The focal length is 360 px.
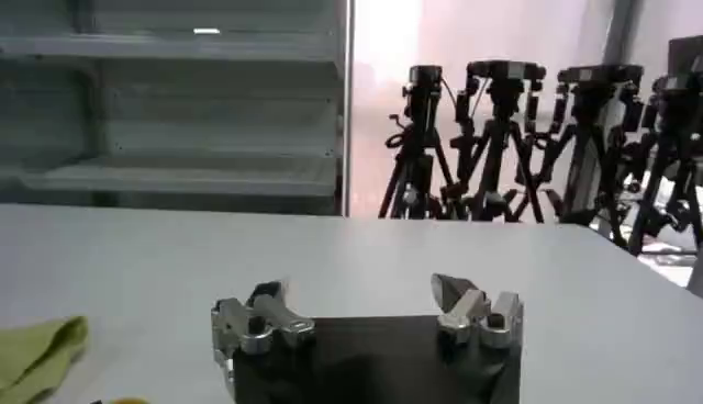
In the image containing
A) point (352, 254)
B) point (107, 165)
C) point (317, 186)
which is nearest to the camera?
point (352, 254)

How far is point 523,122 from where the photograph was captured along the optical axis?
1.230 meters

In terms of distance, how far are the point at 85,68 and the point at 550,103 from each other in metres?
1.689

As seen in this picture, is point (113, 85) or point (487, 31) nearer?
point (113, 85)

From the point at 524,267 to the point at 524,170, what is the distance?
88.7cm

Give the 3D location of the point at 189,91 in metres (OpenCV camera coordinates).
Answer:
(-0.589, -0.412, 1.272)

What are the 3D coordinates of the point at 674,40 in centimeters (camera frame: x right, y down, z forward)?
(133.1, -69.3, 147.2)

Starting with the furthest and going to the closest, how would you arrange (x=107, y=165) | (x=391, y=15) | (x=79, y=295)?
(x=391, y=15) → (x=107, y=165) → (x=79, y=295)

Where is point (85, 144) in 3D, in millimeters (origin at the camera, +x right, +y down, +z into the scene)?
(-947, -221, 1246)

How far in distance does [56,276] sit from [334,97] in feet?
3.417

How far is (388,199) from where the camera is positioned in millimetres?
1354

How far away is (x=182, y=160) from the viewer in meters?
1.225

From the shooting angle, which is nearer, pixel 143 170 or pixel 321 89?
pixel 143 170

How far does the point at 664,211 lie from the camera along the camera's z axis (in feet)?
3.745

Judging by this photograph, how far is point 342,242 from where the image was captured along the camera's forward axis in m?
0.486

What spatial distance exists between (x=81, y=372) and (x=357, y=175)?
1158mm

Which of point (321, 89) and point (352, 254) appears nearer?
point (352, 254)

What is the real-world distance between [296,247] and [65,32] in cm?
127.7

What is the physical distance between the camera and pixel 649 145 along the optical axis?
1183mm

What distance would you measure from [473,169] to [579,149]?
352 millimetres

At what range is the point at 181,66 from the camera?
4.091 ft

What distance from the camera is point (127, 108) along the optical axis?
50.76 inches

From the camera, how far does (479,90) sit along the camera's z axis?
1155 millimetres
